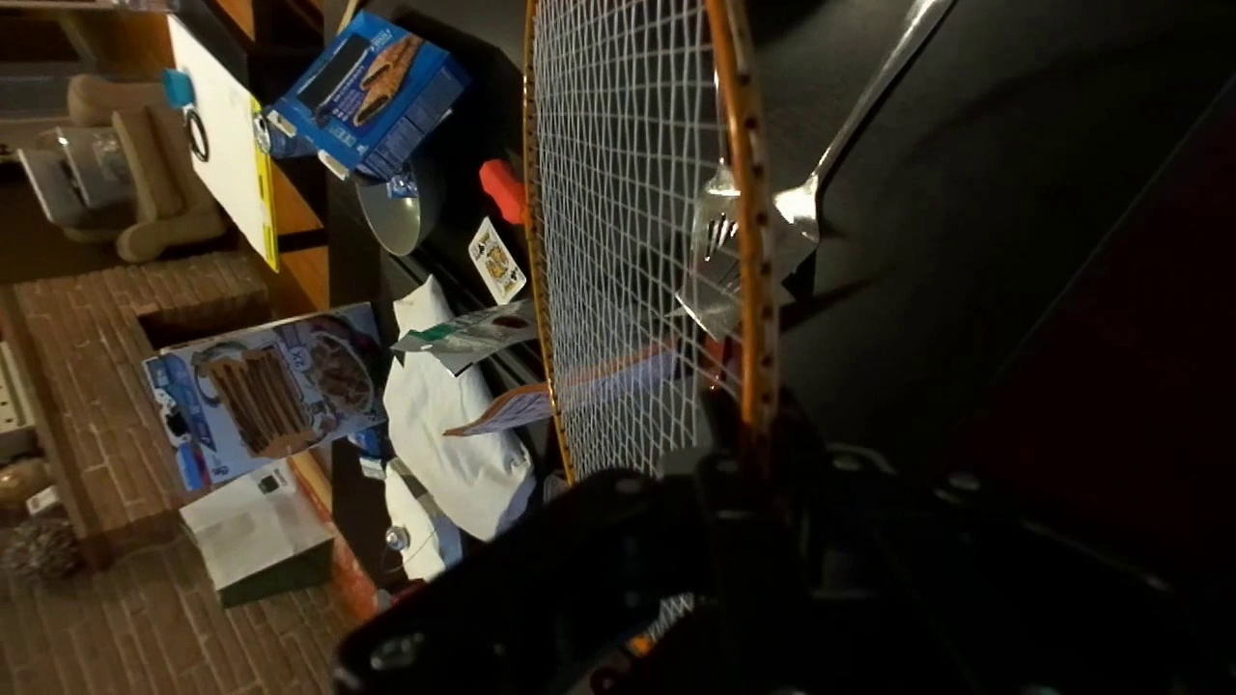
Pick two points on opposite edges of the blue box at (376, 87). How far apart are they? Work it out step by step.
Physical size ≈ 16.9 cm
Opposite edges: (320, 158), (419, 36)
Size in the image = √((419 − 320)² + (158 − 36)²) = 157 px
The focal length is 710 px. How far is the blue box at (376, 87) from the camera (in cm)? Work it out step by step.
Depth = focal length × physical size ÷ size in the image = 710 × 16.9 ÷ 157 = 76.4 cm
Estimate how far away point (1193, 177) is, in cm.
34.4
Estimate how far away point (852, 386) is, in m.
0.526
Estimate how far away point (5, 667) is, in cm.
280.9
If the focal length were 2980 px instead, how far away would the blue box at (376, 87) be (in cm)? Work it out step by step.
Depth = focal length × physical size ÷ size in the image = 2980 × 16.9 ÷ 157 = 320.8 cm
